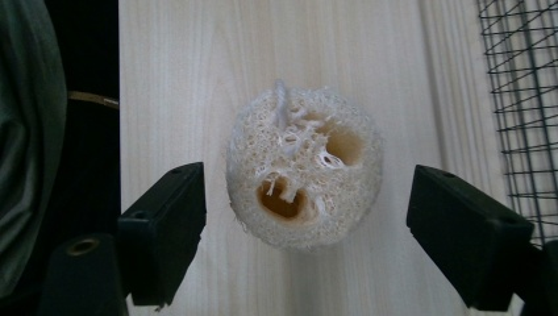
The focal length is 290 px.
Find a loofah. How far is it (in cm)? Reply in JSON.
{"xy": [303, 174], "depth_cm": 10.2}
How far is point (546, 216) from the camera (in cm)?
17.4
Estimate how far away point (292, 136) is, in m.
0.101
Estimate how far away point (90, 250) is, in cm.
6.1
